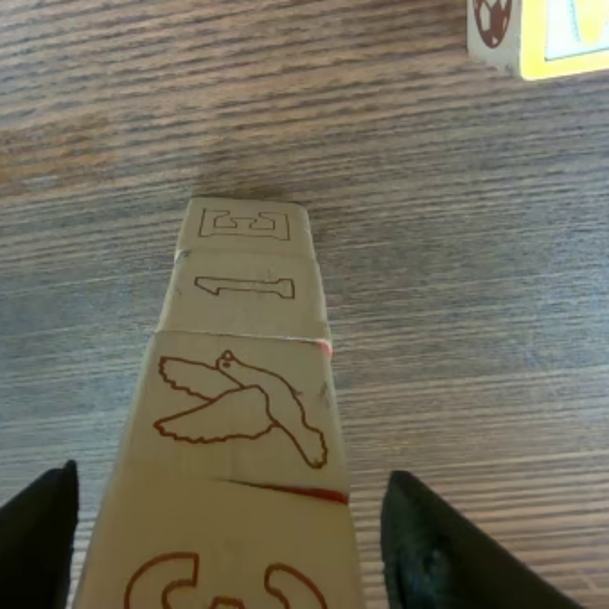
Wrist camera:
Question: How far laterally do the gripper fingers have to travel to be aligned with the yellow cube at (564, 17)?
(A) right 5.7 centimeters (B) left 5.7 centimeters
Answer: (A)

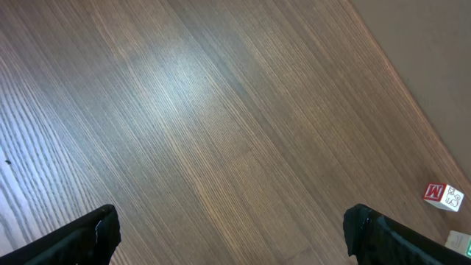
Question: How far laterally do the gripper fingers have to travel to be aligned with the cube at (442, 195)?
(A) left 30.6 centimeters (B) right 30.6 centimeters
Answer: (B)

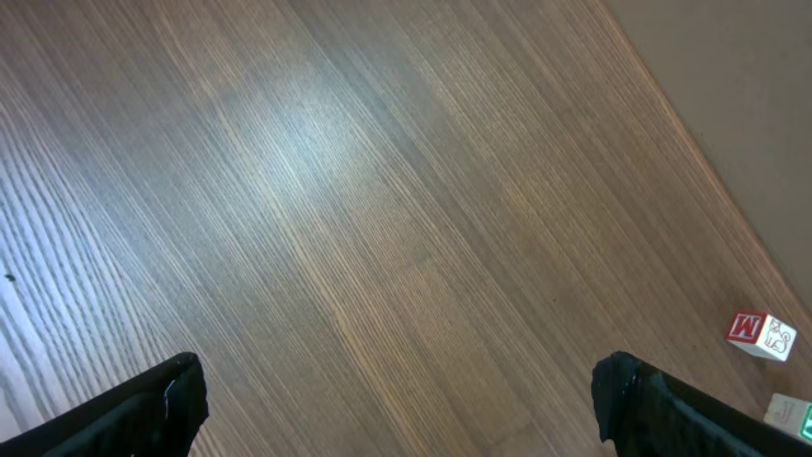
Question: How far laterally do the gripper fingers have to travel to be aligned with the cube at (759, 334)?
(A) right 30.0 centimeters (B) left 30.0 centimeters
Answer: (A)

